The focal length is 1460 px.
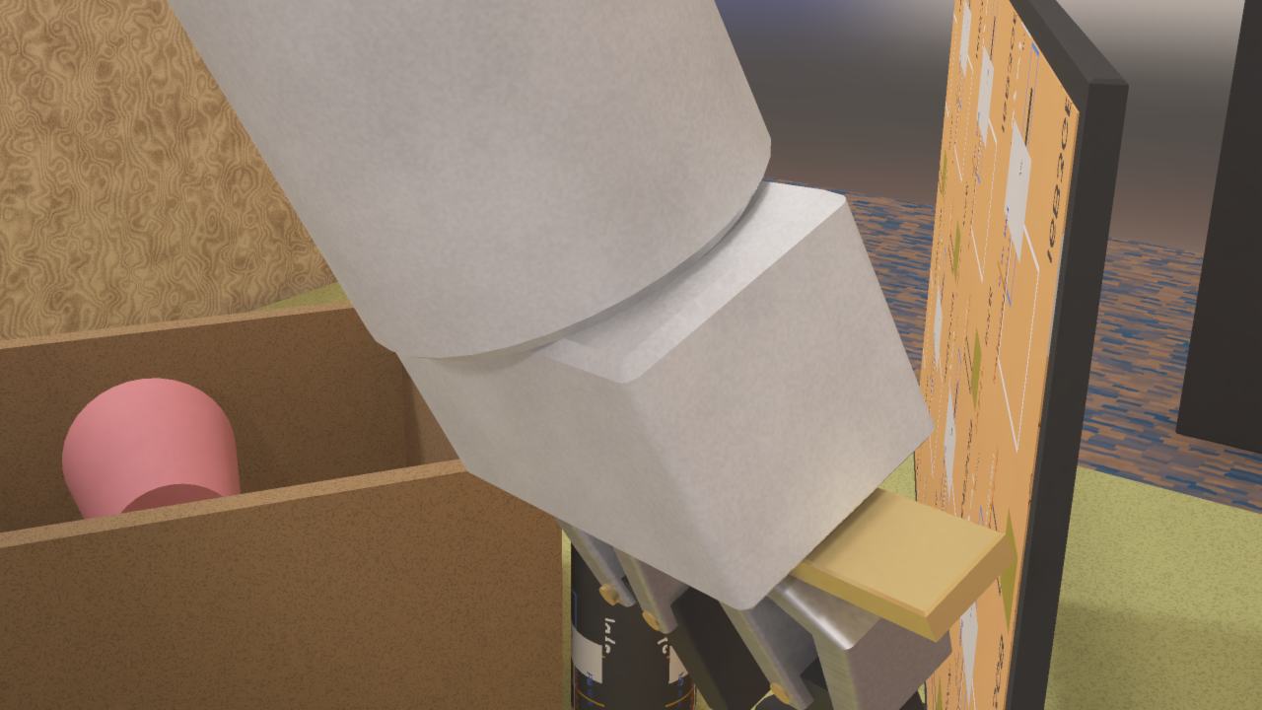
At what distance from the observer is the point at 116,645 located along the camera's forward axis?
63.8 centimetres

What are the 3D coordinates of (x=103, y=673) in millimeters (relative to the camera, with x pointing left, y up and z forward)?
(231, -139, 640)

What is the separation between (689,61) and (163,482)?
21.54 inches

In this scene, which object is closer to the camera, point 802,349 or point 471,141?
point 471,141

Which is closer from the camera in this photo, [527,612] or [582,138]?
[582,138]

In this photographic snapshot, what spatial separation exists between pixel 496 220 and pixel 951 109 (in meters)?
0.599

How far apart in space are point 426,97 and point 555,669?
0.583m

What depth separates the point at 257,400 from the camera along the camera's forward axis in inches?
34.87

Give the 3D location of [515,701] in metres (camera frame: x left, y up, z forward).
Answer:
(0.058, -0.173, 0.733)

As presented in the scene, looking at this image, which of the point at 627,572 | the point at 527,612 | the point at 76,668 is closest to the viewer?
the point at 627,572

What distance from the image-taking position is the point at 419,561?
0.684 metres

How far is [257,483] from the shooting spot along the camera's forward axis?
35.58 inches

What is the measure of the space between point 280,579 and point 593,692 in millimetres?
177

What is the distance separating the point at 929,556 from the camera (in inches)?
8.34

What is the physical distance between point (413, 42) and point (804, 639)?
0.416 ft

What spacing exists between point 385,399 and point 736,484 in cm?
73.1

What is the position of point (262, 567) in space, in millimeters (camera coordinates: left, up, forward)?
(164, -95, 653)

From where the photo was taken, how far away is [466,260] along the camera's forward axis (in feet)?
0.649

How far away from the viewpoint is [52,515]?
0.859 m

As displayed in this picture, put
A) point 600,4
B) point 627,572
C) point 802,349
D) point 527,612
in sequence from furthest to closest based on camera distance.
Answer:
point 527,612 > point 627,572 > point 802,349 > point 600,4

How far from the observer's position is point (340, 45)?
0.182m

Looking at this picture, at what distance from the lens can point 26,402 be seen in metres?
0.831
